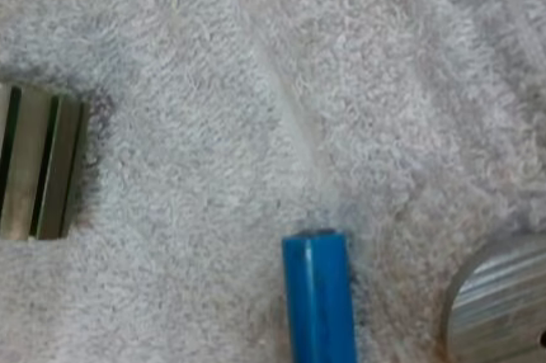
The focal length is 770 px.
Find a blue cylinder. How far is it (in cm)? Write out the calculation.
Pixel: (316, 262)
Edges: (292, 350), (354, 345)
Size in pixels = √((354 - 292)² + (350 - 345)²) = 62 px
True size ≈ 1.7 cm
Depth = focal length · true size / size in pixels = 770 · 1.7 / 62 = 21.1 cm
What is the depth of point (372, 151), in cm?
21.8
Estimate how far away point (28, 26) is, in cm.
23.6
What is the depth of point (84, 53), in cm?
23.3
